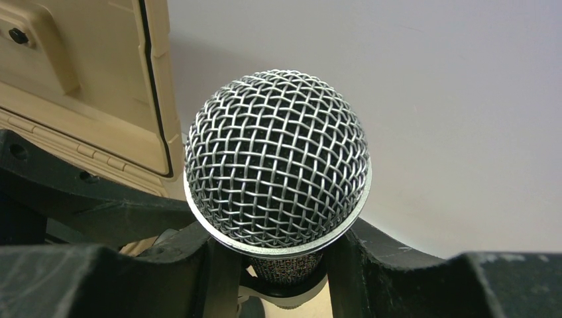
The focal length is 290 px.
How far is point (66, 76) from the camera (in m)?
0.285
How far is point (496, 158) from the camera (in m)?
0.302
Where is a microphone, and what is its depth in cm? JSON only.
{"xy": [278, 159], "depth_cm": 7.6}
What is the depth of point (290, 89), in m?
0.084
